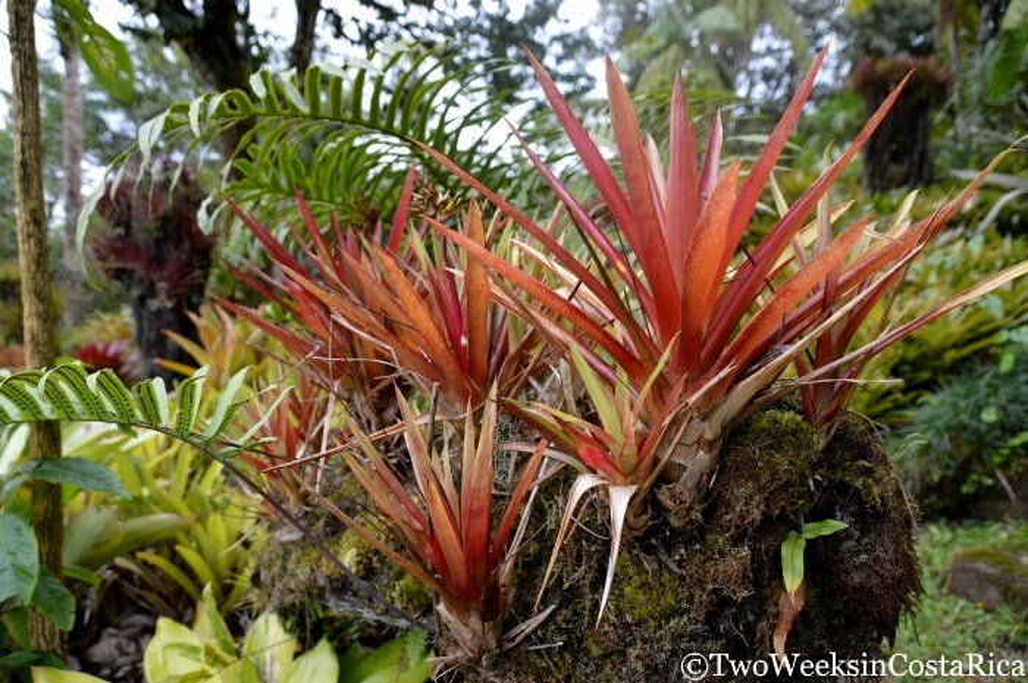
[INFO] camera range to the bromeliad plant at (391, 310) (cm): 86
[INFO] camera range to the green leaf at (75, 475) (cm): 108
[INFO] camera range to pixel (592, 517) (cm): 82
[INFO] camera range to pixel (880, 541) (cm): 81
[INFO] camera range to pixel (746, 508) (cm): 77
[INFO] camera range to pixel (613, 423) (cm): 72
